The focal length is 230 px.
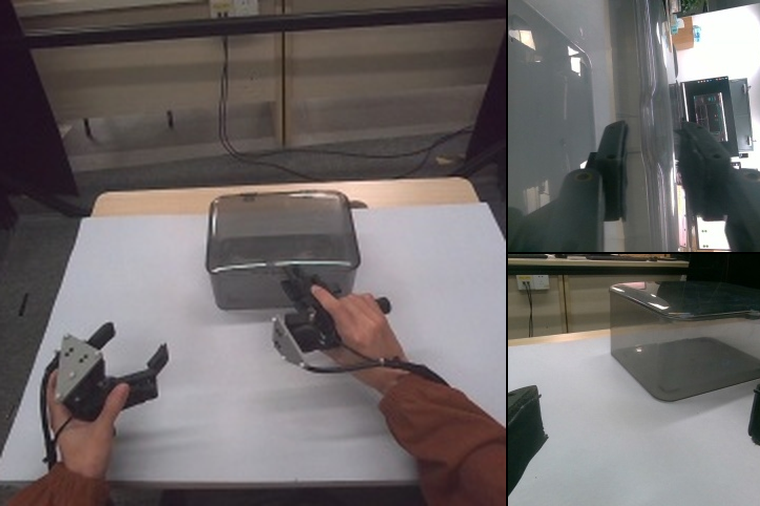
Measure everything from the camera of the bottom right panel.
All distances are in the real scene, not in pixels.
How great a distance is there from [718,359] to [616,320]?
0.473ft

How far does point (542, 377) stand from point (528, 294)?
1.200 metres

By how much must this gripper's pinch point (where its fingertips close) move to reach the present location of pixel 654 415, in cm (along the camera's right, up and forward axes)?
(1.8, -3.0, 13.1)

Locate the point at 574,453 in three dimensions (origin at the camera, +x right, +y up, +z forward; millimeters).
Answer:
(-51, -63, 193)

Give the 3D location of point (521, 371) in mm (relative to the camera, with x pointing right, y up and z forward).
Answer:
(-155, 12, 304)

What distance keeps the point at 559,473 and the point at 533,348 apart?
25.1cm

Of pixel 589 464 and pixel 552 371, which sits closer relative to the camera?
pixel 589 464

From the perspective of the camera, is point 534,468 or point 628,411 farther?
point 628,411

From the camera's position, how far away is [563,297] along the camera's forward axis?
1.398m

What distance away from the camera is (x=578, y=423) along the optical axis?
8.85 inches

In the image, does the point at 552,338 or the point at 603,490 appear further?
the point at 552,338

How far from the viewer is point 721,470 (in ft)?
0.622

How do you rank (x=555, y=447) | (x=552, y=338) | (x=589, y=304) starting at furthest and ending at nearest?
1. (x=589, y=304)
2. (x=552, y=338)
3. (x=555, y=447)

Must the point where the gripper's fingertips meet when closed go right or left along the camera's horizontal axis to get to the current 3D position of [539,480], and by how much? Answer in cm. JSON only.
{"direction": "left", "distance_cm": 7.6}

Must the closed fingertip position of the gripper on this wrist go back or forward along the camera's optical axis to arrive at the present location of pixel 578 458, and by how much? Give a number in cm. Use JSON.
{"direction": "forward", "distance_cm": 7.5}

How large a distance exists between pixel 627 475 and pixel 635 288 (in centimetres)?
23.6

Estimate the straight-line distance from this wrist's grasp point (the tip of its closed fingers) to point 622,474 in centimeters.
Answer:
9.5

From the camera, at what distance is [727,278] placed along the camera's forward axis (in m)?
1.391

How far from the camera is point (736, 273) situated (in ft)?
4.499

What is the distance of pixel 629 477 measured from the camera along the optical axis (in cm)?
17.8

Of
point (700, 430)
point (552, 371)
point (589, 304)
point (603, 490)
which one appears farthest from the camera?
point (589, 304)

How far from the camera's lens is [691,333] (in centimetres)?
22.7

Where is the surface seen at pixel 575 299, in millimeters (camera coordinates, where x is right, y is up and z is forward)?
(-378, 519, 1454)

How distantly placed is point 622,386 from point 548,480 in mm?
145

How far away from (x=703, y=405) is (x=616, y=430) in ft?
0.357

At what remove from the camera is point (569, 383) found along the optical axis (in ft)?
0.937

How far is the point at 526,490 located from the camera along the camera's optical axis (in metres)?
0.161
